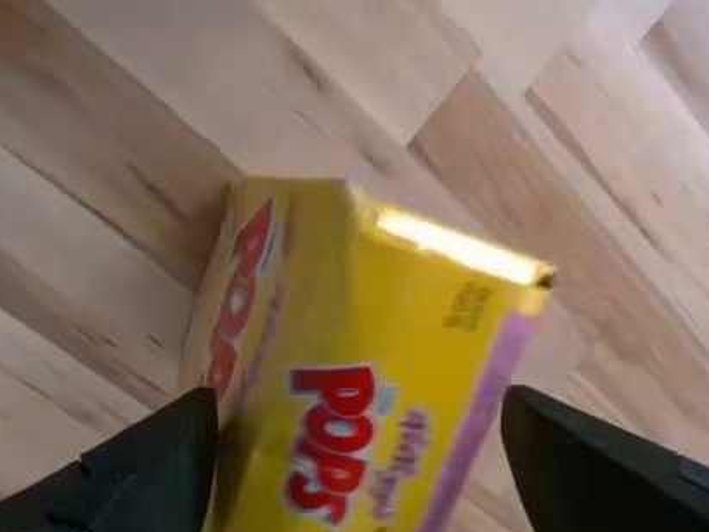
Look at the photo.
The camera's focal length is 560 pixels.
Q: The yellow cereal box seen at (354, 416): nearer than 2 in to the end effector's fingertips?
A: yes
